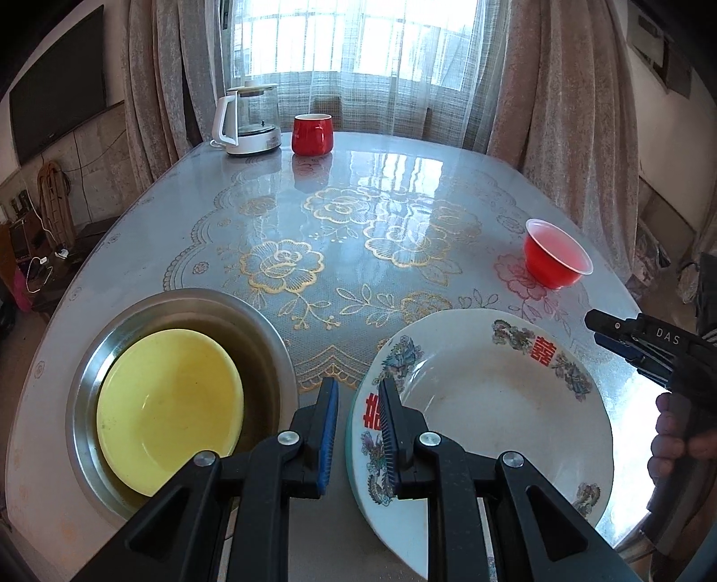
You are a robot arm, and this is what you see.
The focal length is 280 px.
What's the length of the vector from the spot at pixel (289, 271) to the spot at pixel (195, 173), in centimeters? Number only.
41
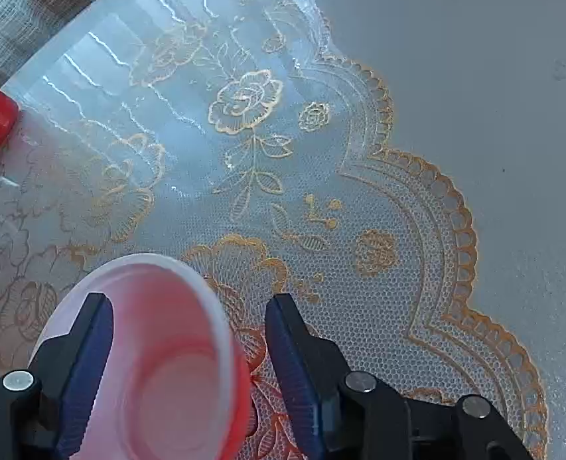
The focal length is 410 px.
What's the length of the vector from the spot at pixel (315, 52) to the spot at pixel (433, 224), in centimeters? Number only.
15
